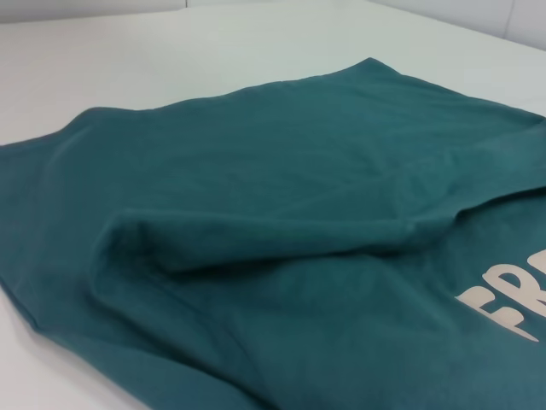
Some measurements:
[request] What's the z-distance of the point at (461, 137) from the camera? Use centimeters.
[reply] Depth: 51.0 centimeters.
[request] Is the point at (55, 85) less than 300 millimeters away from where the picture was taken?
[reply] no
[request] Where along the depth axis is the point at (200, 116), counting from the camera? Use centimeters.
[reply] I'd say 52.1 centimeters.
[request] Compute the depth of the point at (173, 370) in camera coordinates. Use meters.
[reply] Its depth is about 0.247 meters.
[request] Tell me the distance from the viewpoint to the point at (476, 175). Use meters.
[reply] Approximately 0.443 meters.
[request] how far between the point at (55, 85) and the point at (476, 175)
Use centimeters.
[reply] Just about 44.1 centimeters.
